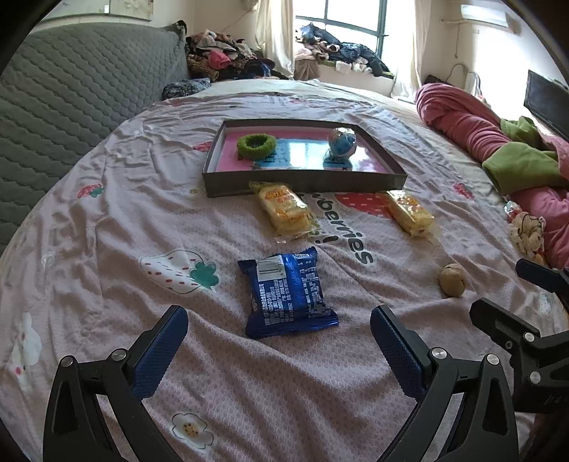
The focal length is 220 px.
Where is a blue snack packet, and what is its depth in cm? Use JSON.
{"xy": [287, 300], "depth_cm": 15.7}
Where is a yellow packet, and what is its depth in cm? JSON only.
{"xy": [409, 214], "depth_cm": 22.5}
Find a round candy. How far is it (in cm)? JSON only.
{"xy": [342, 145], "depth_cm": 32.9}
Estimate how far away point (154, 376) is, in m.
0.066
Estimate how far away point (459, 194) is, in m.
0.324
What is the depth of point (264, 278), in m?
0.167
